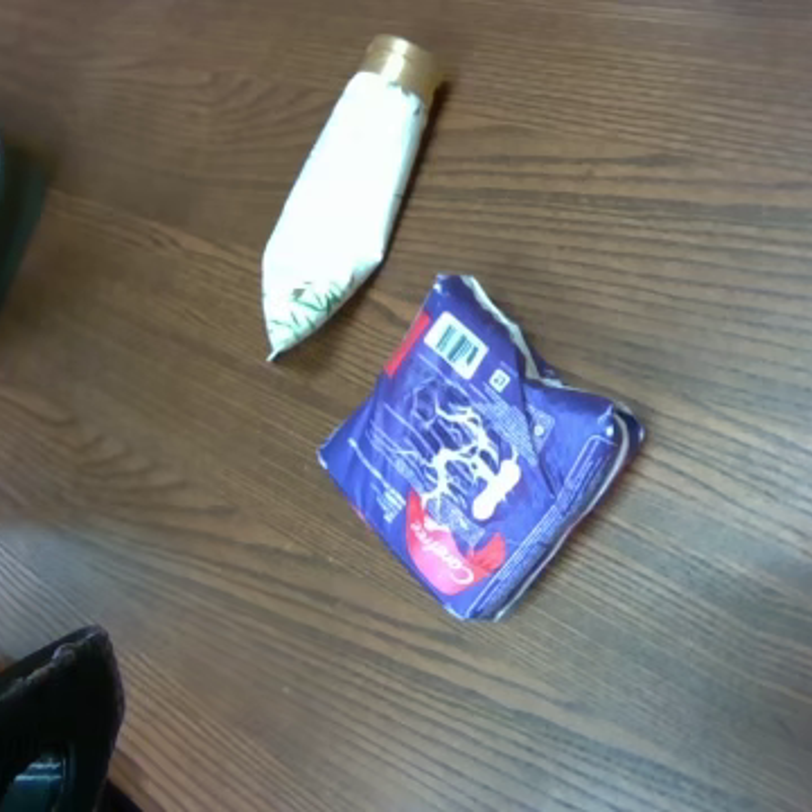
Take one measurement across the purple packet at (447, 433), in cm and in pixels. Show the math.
Physical size ≈ 12.3 cm
Opposite edges: (379, 375), (566, 534)
Size in pixels = √((566 - 379)² + (534 - 375)²) = 245 px
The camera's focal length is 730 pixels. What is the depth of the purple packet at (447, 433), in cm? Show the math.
Distance from the camera = focal length · physical size / size in pixels = 730 · 12.3 / 245 = 36.6 cm
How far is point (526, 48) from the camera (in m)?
0.439
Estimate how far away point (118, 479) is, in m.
0.529
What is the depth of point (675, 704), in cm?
34.6
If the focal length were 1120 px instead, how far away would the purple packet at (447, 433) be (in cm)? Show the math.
Distance from the camera = focal length · physical size / size in pixels = 1120 · 12.3 / 245 = 56.2 cm
